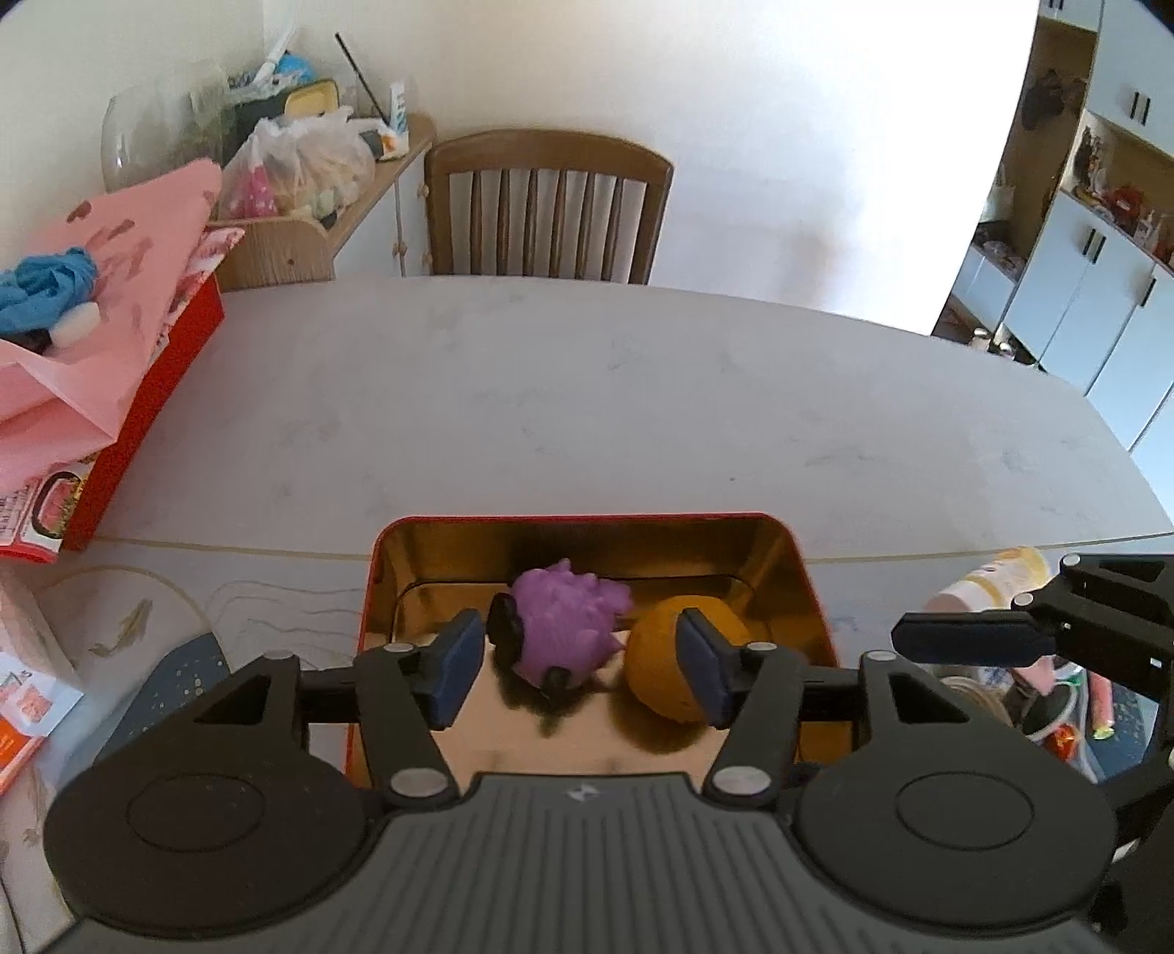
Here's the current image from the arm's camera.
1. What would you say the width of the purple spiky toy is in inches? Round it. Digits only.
2
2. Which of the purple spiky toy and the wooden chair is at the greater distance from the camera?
wooden chair
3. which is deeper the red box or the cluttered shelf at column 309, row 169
cluttered shelf
